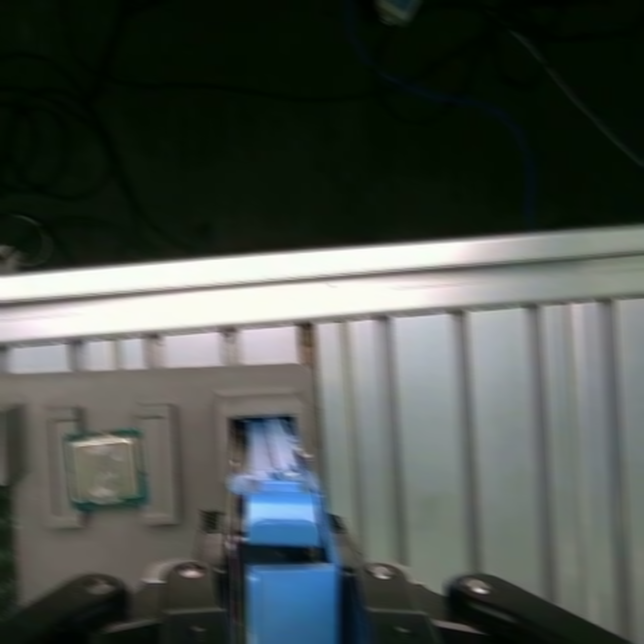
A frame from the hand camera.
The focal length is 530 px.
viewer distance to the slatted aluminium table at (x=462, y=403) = 27.9cm
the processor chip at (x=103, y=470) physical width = 3.6cm
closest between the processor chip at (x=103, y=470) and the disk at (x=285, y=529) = The disk
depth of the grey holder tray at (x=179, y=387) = 26.8cm
